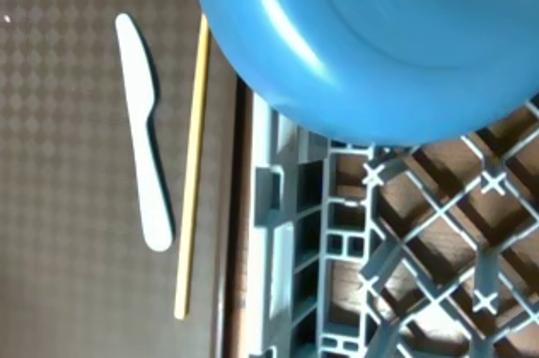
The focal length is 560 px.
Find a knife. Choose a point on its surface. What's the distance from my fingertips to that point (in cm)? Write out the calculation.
Where the fingertips would meet: at (283, 352), depth ≈ 9.5 cm
Knife: at (132, 48), depth ≈ 39.9 cm
Ahead = object depth - fingertip depth = 39.9 - 9.5 = 30.4 cm
Right of the fingertips ≈ -11.0 cm
Down from the fingertips ≈ -10.7 cm
Straight-line distance = √(ahead² + right² + down²) = √(30.4² + (-11.0)² + (-10.7)²) = 34.1 cm
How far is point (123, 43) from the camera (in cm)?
40.2
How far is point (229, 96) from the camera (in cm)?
37.6
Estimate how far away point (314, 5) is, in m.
0.21
